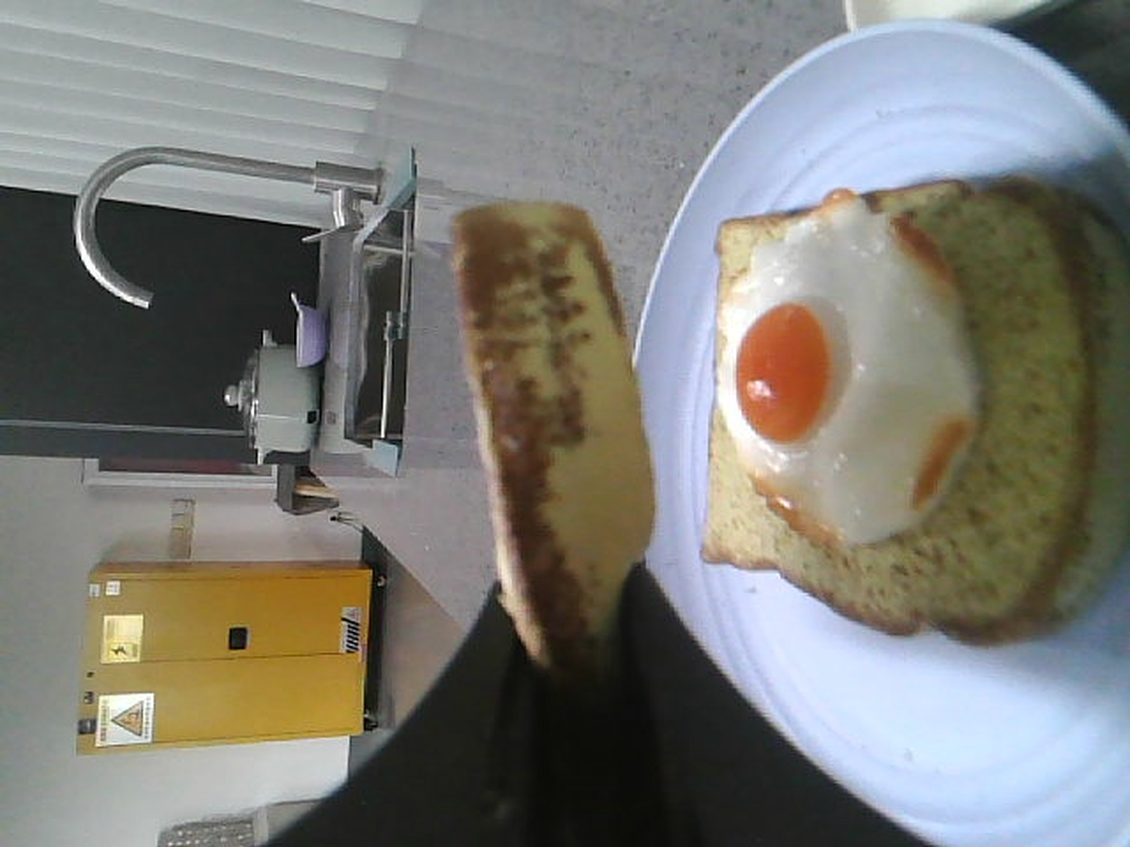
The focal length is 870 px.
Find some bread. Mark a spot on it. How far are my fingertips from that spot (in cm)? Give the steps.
Where the fingertips would meet: at (582, 641), depth ~ 11.7 cm
Bread: at (567, 463), depth ~ 9.6 cm
Ahead = object depth - fingertip depth = 9.6 - 11.7 = -2.1 cm
Right of the fingertips ~ -0.2 cm
Down from the fingertips ~ -2.5 cm
Distance = sqrt(ahead**2 + right**2 + down**2) = sqrt((-2.1)**2 + (-0.2)**2 + (-2.5)**2) = 3.3 cm
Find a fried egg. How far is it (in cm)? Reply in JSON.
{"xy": [844, 401], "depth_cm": 20.9}
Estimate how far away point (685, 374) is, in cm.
32.8
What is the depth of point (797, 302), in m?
0.230
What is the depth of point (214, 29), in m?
1.067
